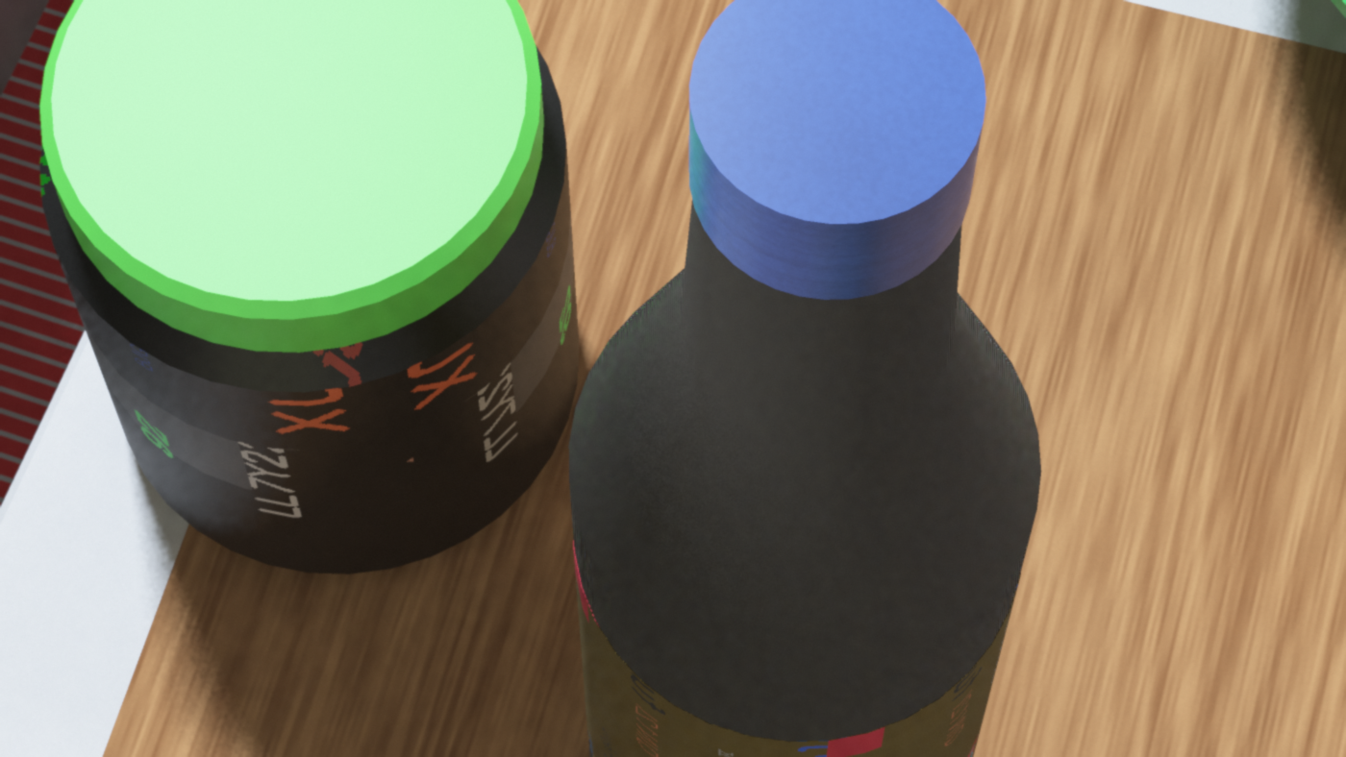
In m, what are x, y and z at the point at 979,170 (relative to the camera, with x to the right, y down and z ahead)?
(0.055, -0.037, 0.590)

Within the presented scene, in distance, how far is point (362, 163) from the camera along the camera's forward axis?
18.81 inches

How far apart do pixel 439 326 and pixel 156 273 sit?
0.142 ft

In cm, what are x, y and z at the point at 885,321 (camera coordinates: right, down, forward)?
(2.3, -0.6, 34.9)

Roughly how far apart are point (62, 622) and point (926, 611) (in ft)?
0.67

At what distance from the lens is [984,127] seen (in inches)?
23.38

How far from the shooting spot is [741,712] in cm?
41.7

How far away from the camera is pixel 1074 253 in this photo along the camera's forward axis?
1.913 ft

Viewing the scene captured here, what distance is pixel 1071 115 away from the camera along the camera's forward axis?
595mm

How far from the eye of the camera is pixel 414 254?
0.47 meters

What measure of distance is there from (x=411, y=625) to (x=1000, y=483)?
0.18m

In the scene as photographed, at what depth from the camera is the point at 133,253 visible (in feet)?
1.55

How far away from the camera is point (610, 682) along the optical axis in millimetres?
445

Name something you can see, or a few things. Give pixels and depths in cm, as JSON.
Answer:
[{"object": "bottle", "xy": [808, 415], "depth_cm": 36.6}]

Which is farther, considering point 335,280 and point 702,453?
point 335,280

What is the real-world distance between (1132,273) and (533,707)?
0.13m

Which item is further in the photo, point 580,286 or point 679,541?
point 580,286

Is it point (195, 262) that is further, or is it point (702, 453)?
point (195, 262)
